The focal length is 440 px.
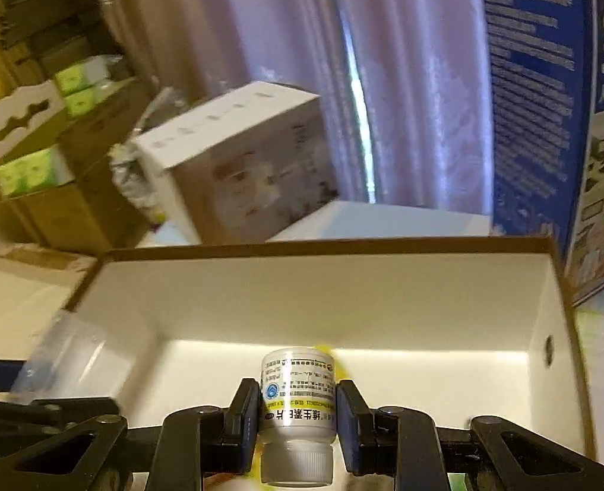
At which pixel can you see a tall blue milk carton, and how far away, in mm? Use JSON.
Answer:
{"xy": [595, 111], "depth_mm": 215}

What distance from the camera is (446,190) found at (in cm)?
140.5

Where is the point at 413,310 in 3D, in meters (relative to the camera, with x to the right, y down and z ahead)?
(0.079, 0.045, 0.305)

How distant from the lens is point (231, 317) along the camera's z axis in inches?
14.15

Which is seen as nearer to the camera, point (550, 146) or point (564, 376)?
point (564, 376)

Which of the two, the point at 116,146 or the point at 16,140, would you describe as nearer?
the point at 116,146

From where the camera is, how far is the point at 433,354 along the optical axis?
0.33 m

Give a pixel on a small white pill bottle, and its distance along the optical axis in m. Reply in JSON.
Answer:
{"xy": [298, 402], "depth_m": 0.124}

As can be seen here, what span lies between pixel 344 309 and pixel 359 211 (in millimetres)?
206

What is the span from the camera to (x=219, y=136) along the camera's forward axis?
426 millimetres

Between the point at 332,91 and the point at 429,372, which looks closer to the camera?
the point at 429,372

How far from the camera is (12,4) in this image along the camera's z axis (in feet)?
3.96

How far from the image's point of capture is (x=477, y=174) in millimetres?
1340

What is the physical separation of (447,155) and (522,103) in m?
1.11

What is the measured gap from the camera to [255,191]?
46.1 centimetres

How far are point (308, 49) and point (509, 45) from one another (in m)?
1.17

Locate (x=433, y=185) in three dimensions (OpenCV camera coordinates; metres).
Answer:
(0.432, -0.202, 1.419)

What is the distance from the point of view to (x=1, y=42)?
3.920 ft

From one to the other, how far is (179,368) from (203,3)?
4.424ft
